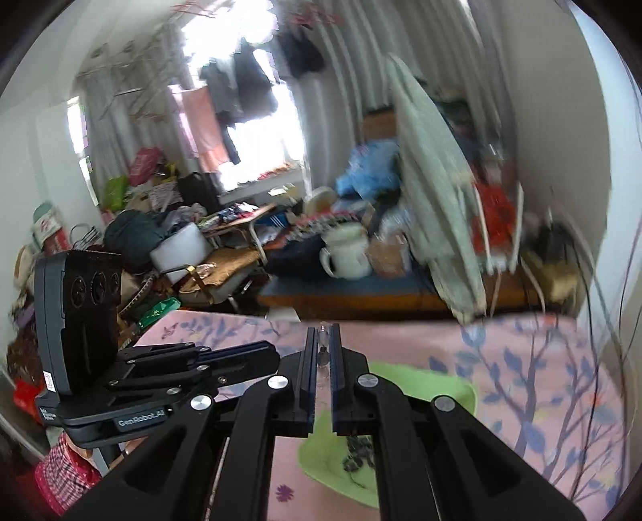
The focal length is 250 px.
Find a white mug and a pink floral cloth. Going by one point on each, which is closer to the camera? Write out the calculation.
White mug: pixel (346, 241), depth ~ 46.9 cm
Pink floral cloth: pixel (511, 350), depth ~ 28.3 cm
Comparison: 28.3 < 46.9
Closer: pink floral cloth
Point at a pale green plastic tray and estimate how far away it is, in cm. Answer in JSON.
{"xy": [324, 451], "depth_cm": 24.6}
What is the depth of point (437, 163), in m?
0.282
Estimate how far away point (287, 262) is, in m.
0.551
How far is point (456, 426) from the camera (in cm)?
5.3
